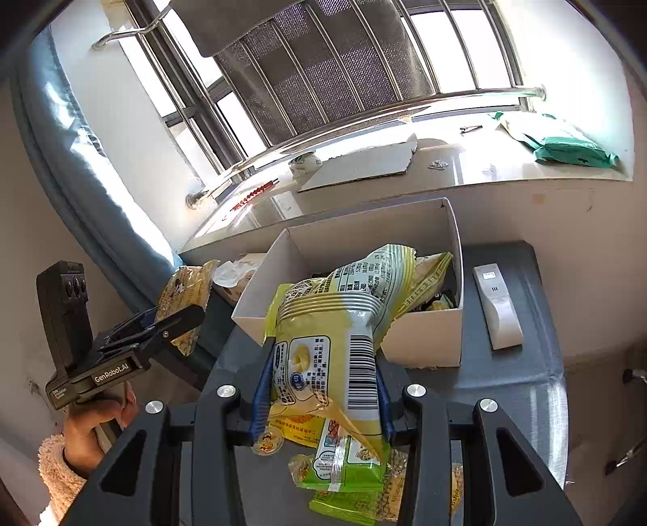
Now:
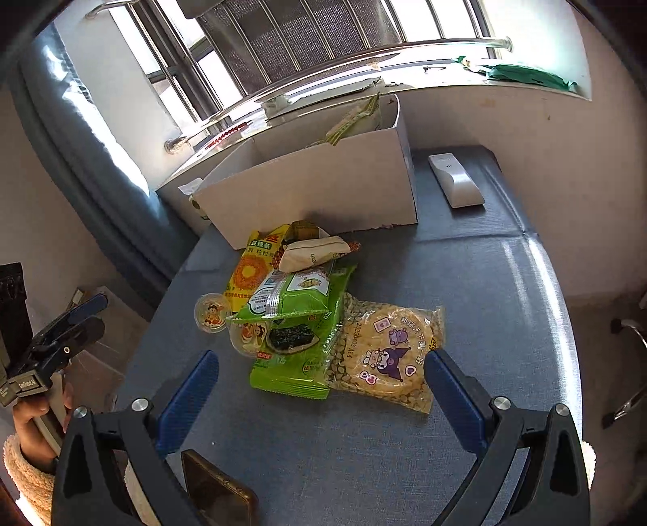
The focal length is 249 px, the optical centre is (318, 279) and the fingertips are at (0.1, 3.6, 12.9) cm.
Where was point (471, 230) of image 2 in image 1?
[507, 377]
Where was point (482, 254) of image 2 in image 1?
[512, 403]
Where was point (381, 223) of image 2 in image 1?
[426, 365]
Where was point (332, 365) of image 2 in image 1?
[379, 505]
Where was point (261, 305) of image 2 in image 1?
[326, 473]
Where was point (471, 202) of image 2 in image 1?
[511, 343]
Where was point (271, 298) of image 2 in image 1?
[334, 467]
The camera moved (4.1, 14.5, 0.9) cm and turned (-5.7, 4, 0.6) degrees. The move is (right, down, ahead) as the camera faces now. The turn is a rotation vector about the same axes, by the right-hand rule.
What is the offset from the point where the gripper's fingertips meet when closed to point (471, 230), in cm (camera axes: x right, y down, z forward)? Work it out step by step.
Same point in image 1: (507, 377)
Lens distortion: too large to triangulate
Estimated depth: about 23.5 cm
Right of the camera: about 16.9 cm
Down from the camera: about -5.4 cm
Offset = (right, down, depth) - fingertips = (16.9, -5.4, 23.5) - (0.1, 3.6, 12.9) = (16.8, -9.0, 10.6) cm
If I closed now, would that point be between the fingertips? no
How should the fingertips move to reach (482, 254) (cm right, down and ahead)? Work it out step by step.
Same point in image 1: (512, 403)
Lens distortion: too large to triangulate
Estimated depth: about 21.1 cm
Right of the camera: about 16.5 cm
Down from the camera: about -2.6 cm
Offset = (right, down, depth) - fingertips = (16.5, -2.6, 21.1) - (0.1, 3.6, 12.9) = (16.4, -6.2, 8.2) cm
If I closed now, would that point be between the fingertips? no
